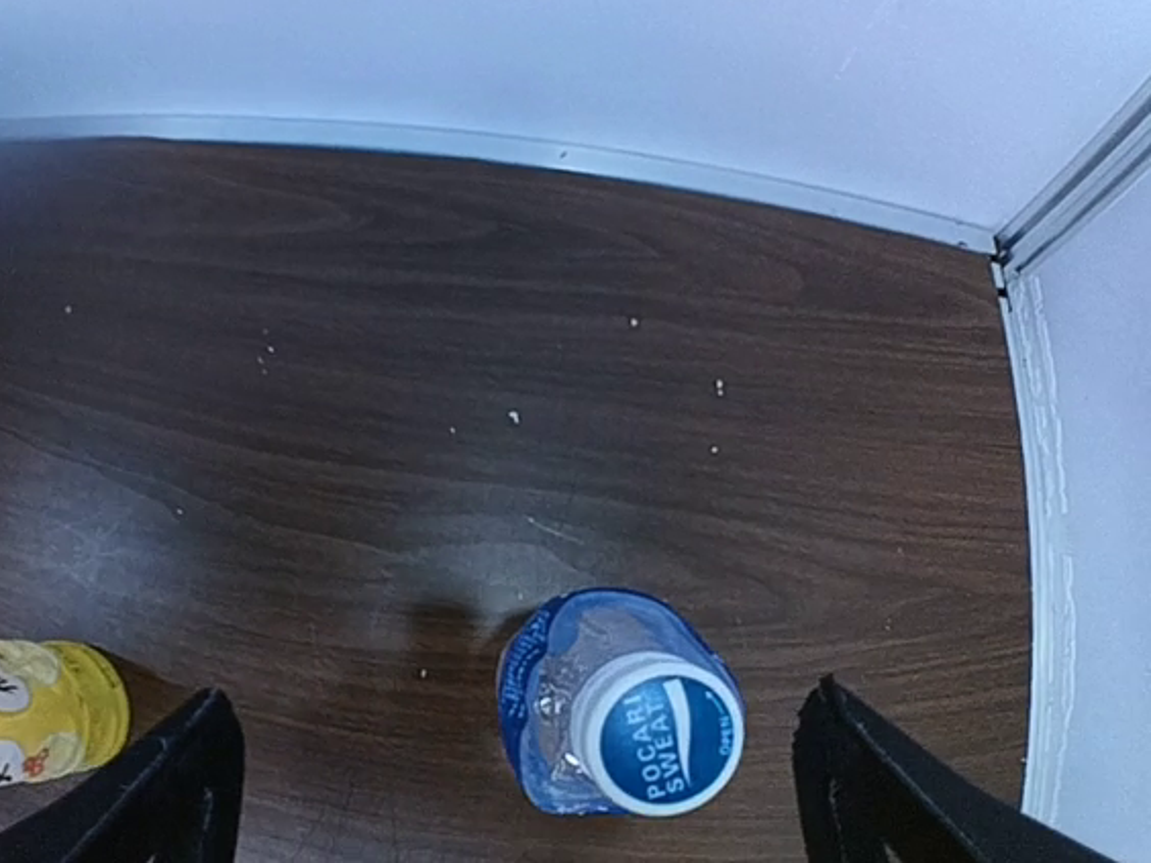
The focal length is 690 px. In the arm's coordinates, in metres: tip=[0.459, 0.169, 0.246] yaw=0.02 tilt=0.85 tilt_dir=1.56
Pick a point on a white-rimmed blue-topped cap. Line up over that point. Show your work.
White-rimmed blue-topped cap: at (662, 737)
Where the gripper would land: (509, 712)
Error right in the image ≈ 0.025 m
Error up in the image ≈ -0.002 m
Image right, in the arm's axes = (cos(yaw), sin(yaw)) = (cos(0.02), sin(0.02)) = (1.000, 0.020)
Image up, in the arm's axes = (-sin(yaw), cos(yaw)) = (-0.020, 1.000)
Move = error right × image right + error up × image up = 0.025 × (1.000, 0.020) + (-0.002) × (-0.020, 1.000) = (0.025, -0.002) m
Target = tip + move = (0.459, 0.169) + (0.025, -0.002) = (0.484, 0.167) m
Length of the move = √(0.025² + (-0.002)²) = 0.025 m
Lined up before the move (within 0.02 m)? 0.025 ≥ 0.02, so no
